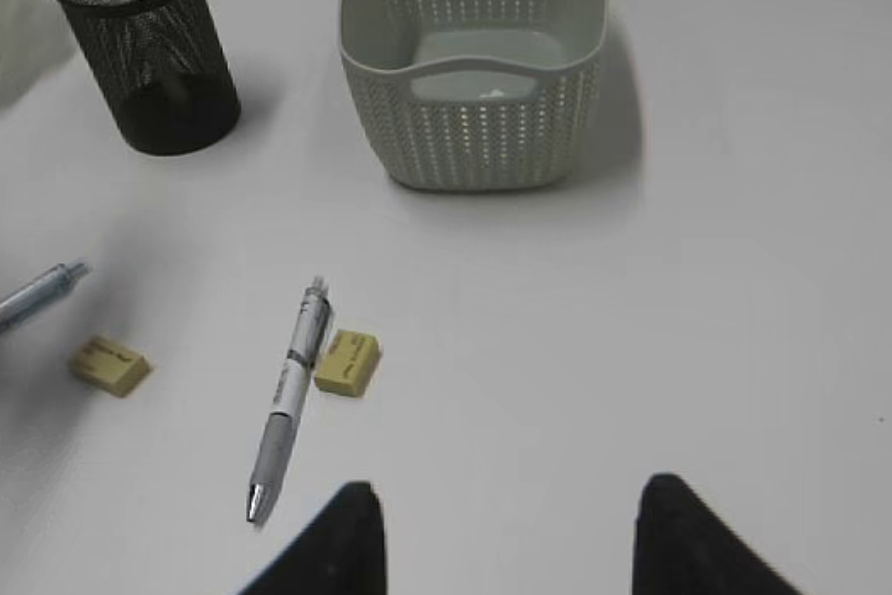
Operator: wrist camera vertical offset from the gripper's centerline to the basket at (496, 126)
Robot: Up: 6 millimetres.
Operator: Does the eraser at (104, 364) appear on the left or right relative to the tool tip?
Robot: Left.
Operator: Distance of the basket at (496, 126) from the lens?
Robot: 447 millimetres.
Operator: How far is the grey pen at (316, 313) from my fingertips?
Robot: 331 millimetres.
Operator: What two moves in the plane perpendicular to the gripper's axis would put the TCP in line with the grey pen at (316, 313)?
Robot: Left: 96 millimetres, then down: 79 millimetres.
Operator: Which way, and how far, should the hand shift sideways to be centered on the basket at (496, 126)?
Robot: Left: 2 millimetres.
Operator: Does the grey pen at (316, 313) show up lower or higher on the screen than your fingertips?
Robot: Higher.
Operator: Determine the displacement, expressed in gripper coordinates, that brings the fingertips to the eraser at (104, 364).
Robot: Left: 194 millimetres, then down: 94 millimetres, then forward: 278 millimetres.
